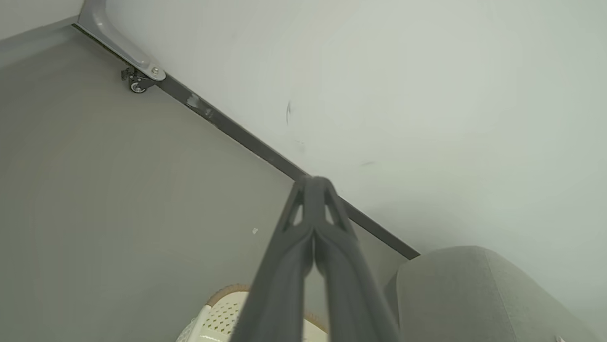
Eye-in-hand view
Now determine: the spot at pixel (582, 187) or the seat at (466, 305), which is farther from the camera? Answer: the spot at pixel (582, 187)
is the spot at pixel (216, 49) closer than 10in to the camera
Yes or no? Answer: no
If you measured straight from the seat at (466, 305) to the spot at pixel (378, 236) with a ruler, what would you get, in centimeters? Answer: 42.4cm
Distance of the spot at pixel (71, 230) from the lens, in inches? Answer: 18.8in
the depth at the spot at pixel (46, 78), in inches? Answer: 22.8in
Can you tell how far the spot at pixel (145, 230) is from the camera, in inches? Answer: 21.6in
